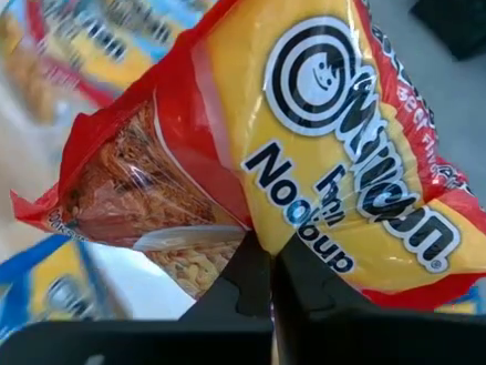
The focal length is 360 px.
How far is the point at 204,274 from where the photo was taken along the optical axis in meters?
0.116

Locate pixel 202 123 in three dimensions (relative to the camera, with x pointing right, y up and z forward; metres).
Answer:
(-0.011, 0.015, 0.090)

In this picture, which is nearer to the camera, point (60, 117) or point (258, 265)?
point (258, 265)

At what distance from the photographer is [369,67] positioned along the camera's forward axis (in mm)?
90

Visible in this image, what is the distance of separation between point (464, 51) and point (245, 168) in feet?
7.901

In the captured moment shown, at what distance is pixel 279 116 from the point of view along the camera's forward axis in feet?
0.285

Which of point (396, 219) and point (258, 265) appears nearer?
point (258, 265)

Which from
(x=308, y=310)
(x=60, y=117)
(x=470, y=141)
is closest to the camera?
(x=308, y=310)

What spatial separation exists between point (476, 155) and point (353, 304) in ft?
6.552

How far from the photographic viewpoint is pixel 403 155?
10.5cm

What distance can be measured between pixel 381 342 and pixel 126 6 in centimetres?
29.6

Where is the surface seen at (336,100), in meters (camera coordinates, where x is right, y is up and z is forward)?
(0.023, 0.020, 0.089)

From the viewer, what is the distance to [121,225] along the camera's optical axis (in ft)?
0.357

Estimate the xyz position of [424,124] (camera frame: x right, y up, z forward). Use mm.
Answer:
(53, 17, 106)

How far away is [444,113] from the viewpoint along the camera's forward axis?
177.9cm

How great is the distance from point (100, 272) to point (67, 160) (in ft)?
0.416

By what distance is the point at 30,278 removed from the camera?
20.3 centimetres

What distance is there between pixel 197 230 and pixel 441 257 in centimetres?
7.5

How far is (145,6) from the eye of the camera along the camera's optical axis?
10.40 inches

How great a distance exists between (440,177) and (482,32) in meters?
2.333

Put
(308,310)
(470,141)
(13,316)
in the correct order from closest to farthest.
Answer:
(308,310)
(13,316)
(470,141)

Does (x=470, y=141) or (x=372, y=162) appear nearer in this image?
(x=372, y=162)

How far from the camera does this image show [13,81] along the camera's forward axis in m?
0.264
